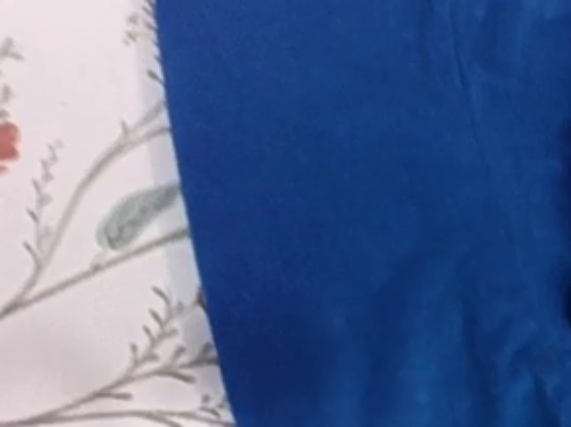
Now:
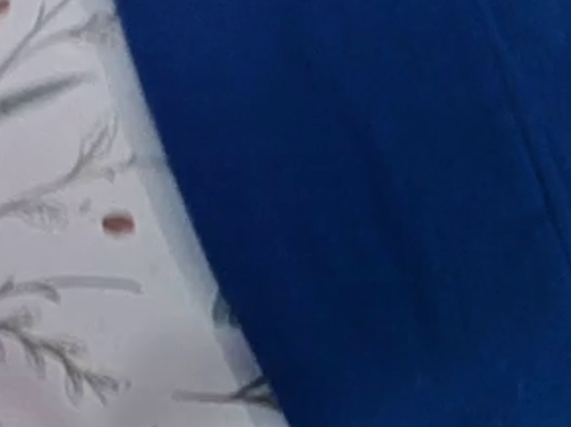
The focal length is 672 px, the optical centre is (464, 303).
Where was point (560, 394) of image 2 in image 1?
out of view
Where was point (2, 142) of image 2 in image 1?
out of view
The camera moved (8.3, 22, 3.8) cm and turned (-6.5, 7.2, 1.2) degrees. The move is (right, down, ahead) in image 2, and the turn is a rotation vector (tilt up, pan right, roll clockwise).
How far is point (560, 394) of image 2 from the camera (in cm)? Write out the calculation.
Same point in image 1: out of view, so can't triangulate
Depth ≈ 19.9 cm
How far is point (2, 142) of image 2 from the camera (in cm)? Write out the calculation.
Same point in image 1: out of view, so can't triangulate
Depth ≈ 13.4 cm
